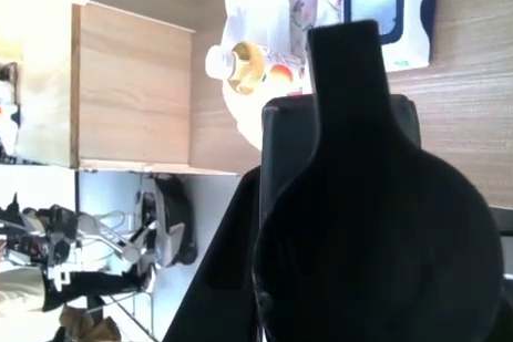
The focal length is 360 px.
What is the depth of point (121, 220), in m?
2.648
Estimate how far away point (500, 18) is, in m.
0.361
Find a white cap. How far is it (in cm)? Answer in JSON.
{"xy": [221, 58], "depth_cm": 45.7}
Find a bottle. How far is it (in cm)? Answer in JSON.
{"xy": [255, 69], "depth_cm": 47.5}
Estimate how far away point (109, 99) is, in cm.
77.5
